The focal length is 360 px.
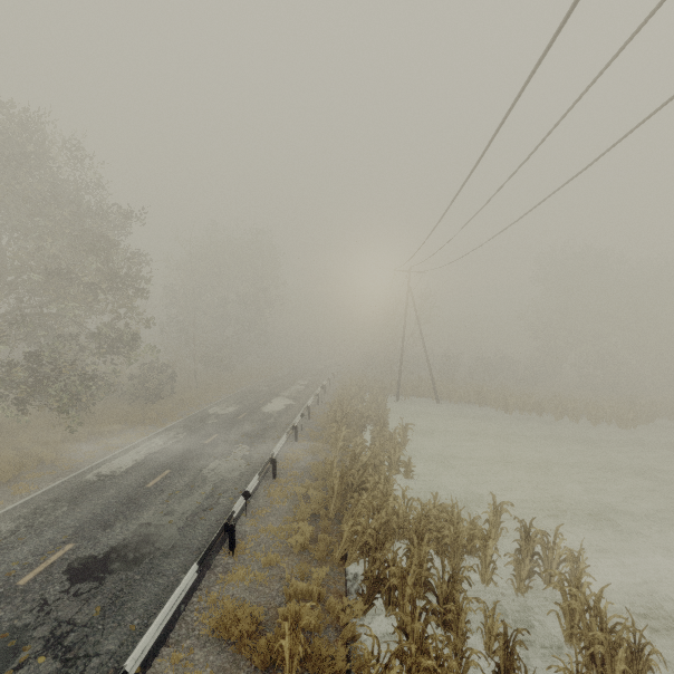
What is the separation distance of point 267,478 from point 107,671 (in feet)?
28.4

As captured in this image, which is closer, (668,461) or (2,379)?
(2,379)

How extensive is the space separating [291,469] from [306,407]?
866cm

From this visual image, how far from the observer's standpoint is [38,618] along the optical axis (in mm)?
7210

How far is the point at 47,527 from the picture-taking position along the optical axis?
34.2 feet

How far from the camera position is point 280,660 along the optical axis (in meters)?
6.22

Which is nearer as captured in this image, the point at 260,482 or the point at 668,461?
the point at 260,482

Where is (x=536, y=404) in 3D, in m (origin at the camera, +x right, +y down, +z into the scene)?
(16.02, 5.48, 28.58)

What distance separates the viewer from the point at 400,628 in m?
6.84

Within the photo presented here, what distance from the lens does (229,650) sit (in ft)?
22.8

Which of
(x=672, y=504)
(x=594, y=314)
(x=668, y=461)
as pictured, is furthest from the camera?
(x=594, y=314)

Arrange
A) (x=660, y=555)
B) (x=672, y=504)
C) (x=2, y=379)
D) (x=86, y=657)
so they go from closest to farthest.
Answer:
1. (x=86, y=657)
2. (x=660, y=555)
3. (x=672, y=504)
4. (x=2, y=379)

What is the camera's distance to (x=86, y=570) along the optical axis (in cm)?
864

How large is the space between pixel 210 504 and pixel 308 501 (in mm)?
3354

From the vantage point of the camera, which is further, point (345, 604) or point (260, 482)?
point (260, 482)

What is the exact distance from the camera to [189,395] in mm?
29741
